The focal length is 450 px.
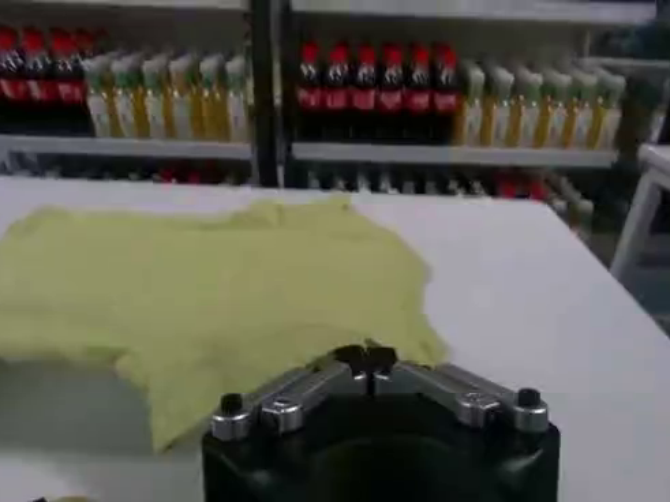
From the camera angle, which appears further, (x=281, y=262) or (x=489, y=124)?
(x=489, y=124)

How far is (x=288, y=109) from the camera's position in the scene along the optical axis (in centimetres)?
120.5

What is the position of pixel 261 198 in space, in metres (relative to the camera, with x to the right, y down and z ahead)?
(-0.114, -0.082, 0.715)

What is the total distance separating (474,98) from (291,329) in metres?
0.970

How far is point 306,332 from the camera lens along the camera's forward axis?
0.419m

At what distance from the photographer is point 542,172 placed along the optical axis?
1400mm

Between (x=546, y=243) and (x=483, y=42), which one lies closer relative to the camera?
(x=546, y=243)

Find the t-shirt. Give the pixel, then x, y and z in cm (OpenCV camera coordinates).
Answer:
(186, 293), at (-15.5, 4.5, 48.0)

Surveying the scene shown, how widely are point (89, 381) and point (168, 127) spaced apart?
997 millimetres

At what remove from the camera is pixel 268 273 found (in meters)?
0.520

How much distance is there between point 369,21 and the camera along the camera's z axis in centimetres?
135.0

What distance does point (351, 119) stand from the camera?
1218 mm

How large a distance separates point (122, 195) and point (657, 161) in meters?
1.124

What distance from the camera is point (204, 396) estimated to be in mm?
345

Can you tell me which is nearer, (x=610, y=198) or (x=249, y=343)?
(x=249, y=343)

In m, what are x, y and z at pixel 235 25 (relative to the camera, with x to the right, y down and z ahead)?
(-0.300, -0.681, 1.384)

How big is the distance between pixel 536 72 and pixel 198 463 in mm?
1229

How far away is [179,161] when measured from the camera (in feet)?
4.606
